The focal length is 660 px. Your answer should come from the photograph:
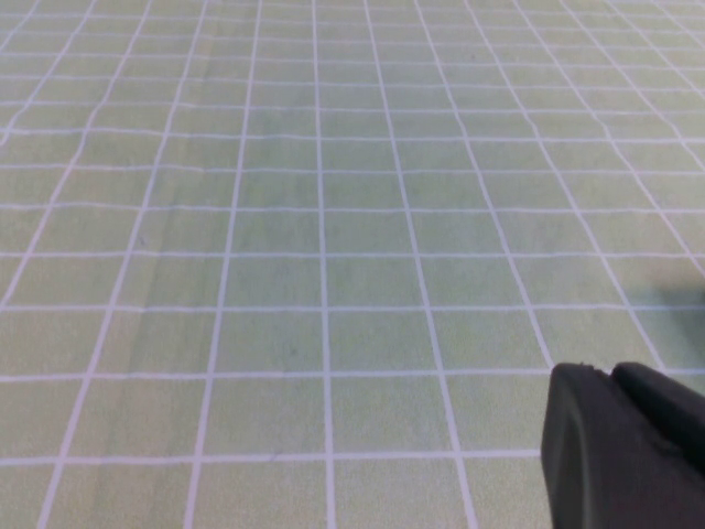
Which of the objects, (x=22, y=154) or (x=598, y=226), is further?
(x=22, y=154)

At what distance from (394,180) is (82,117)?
0.211 meters

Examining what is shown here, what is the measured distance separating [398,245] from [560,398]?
0.253m

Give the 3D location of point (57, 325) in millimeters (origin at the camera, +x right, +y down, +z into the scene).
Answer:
(-129, 22, 298)

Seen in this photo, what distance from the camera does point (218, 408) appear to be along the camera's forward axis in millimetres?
267

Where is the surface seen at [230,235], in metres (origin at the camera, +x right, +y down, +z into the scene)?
(-0.063, -0.022, 0.352)

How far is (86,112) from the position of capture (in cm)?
44.2

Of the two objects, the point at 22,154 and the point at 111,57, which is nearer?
the point at 22,154

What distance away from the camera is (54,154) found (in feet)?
1.320

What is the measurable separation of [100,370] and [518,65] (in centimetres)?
40.6

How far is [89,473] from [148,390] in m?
0.040

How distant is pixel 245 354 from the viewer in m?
0.289

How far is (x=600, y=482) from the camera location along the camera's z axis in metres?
0.072

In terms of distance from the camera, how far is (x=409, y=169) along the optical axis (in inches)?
16.14

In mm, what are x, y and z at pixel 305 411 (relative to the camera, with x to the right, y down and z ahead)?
(-17, 54, 267)

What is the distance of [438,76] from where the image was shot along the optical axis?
20.12 inches

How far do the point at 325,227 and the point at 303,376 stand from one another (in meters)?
0.106

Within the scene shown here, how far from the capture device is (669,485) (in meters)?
0.072

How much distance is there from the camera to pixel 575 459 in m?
0.078

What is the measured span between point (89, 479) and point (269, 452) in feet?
0.211

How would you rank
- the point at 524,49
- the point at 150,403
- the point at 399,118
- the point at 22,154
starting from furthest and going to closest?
the point at 524,49 → the point at 399,118 → the point at 22,154 → the point at 150,403

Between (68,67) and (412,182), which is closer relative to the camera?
(412,182)

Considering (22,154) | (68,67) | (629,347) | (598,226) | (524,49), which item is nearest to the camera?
(629,347)
